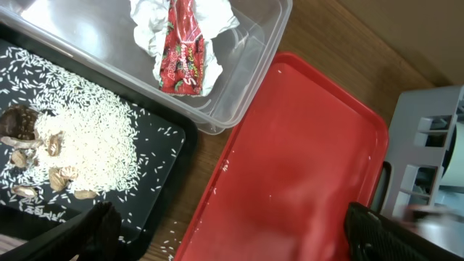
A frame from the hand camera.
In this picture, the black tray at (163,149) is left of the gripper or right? left
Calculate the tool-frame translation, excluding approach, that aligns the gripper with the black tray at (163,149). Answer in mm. 93 to the left; 91 down
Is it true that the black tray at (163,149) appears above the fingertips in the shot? yes
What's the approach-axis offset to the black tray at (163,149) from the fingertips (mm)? 205
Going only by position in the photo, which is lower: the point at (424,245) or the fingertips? the point at (424,245)
